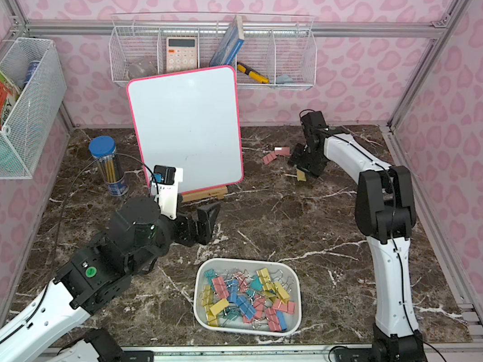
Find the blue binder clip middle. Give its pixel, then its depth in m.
(245, 306), 0.789 m
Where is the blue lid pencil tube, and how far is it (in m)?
(103, 148), 0.907 m
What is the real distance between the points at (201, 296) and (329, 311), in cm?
31.6
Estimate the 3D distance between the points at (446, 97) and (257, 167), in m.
0.597
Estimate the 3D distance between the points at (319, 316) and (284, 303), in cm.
10.3
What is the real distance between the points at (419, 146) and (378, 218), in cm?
66.3
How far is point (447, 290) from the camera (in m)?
0.858
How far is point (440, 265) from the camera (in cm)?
89.9
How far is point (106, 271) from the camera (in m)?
0.493
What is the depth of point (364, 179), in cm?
62.7
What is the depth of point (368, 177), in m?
0.631
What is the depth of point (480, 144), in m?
0.891
